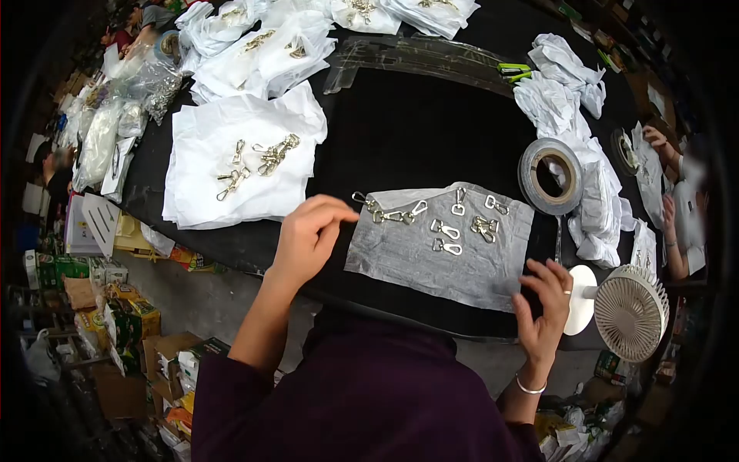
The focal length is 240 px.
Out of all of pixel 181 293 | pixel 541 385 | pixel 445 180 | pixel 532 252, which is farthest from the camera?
pixel 181 293

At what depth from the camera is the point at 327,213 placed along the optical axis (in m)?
0.284

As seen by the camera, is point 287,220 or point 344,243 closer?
point 287,220

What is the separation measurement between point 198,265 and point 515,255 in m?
1.176

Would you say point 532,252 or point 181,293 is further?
point 181,293

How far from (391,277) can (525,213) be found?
26.6 cm

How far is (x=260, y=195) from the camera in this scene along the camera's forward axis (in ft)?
1.166

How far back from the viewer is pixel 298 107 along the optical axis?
341 mm

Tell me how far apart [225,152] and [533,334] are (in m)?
0.566

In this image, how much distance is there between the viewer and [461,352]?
1.025 metres

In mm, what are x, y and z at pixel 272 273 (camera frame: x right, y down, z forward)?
(-117, 57, 287)

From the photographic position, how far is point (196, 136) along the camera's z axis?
354 millimetres

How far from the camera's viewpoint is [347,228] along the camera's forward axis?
37.4 centimetres

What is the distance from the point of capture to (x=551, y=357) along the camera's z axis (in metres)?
0.210

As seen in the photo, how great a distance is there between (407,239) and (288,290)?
0.637 feet

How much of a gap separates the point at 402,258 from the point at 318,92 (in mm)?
369

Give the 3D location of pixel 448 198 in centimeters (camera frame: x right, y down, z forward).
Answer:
(14.1, -5.1, 37.1)

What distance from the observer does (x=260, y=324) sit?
287 millimetres

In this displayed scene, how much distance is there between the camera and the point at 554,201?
0.316 metres

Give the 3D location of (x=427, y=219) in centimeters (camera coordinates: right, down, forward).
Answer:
(10.2, -1.6, 36.9)

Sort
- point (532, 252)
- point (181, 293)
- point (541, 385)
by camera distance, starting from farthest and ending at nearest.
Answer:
point (181, 293) > point (532, 252) > point (541, 385)

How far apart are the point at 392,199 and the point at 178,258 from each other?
977mm

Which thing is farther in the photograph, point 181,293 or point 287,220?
point 181,293
